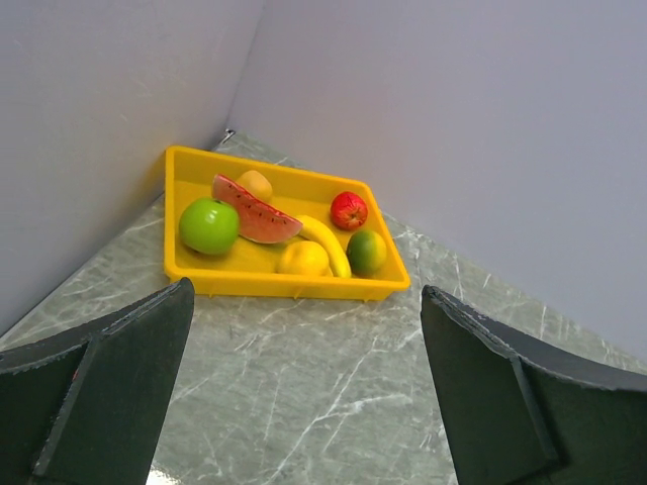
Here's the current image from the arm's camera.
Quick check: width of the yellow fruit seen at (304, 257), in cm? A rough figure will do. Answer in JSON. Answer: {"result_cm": 7}
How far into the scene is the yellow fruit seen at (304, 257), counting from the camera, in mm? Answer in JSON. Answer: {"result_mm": 563}
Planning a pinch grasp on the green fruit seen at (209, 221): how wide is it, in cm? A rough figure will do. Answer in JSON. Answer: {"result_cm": 8}
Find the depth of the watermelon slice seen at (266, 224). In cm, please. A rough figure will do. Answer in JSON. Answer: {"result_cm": 60}
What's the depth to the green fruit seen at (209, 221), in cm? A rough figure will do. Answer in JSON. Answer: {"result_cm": 53}
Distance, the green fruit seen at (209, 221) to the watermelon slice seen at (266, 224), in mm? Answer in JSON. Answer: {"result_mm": 99}
